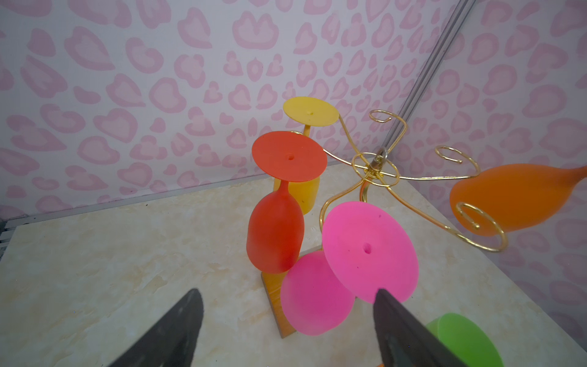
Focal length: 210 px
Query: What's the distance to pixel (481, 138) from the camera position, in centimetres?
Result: 61.7 cm
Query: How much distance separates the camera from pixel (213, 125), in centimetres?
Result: 53.1 cm
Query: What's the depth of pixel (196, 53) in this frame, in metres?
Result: 0.422 m
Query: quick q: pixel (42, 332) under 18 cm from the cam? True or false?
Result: False
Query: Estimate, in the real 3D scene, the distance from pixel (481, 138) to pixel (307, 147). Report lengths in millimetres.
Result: 703 mm
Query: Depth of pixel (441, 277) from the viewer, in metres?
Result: 0.528 m
